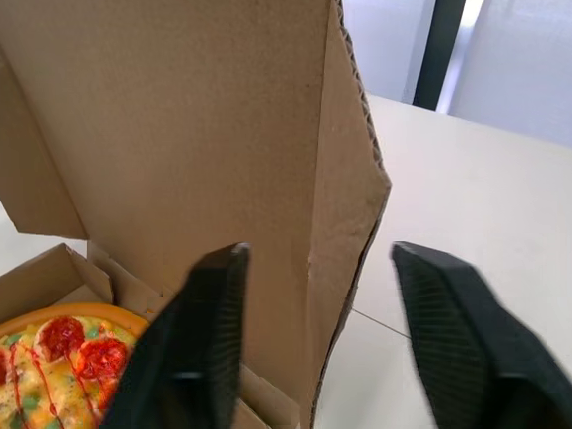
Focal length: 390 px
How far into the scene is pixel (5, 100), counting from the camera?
Roughly 9.3 in from the viewpoint.

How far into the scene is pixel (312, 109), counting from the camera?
Roughly 4.2 in from the viewpoint.

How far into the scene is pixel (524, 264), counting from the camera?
Roughly 13.3 in from the viewpoint.

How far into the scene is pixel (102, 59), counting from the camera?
Roughly 6.3 in from the viewpoint.

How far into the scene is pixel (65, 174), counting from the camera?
Roughly 10.7 in from the viewpoint.

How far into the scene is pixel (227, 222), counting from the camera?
Roughly 6.4 in from the viewpoint.

